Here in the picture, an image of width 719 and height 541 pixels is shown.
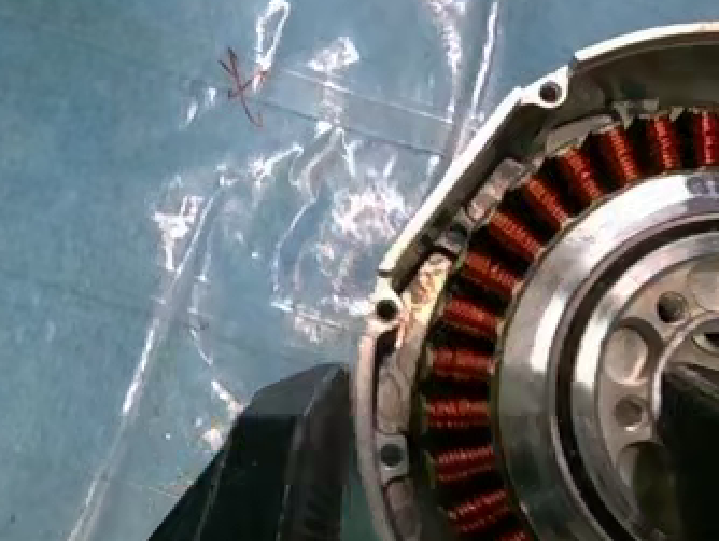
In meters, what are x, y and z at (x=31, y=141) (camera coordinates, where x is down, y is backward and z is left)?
(-0.019, -0.130, 0.049)

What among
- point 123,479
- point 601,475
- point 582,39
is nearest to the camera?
point 601,475

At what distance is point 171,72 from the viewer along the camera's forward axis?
0.134 metres

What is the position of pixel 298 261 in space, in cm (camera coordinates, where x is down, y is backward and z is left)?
(-0.1, -12.9, 0.9)

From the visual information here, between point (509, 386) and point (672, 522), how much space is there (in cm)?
2.6

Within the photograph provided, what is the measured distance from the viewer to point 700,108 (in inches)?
4.49

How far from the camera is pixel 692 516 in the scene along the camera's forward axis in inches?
3.56

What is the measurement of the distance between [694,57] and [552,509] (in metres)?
0.062

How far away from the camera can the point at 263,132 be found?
13.3cm

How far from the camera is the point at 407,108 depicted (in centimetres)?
13.5

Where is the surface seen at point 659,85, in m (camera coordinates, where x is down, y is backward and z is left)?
(-0.025, -0.115, -0.041)

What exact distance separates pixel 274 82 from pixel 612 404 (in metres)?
0.071

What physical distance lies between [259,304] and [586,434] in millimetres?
52

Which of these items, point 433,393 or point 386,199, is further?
point 386,199

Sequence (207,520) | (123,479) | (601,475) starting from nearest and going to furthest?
(207,520), (601,475), (123,479)

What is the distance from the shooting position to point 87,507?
0.119m

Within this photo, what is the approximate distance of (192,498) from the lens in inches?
2.87

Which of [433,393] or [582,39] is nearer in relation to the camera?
[433,393]

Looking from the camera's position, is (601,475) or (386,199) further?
(386,199)

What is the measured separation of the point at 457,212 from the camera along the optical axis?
0.371 feet

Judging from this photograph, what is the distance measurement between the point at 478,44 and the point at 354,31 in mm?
20

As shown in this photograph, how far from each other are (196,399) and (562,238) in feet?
0.185

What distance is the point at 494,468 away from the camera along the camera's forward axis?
0.338 feet
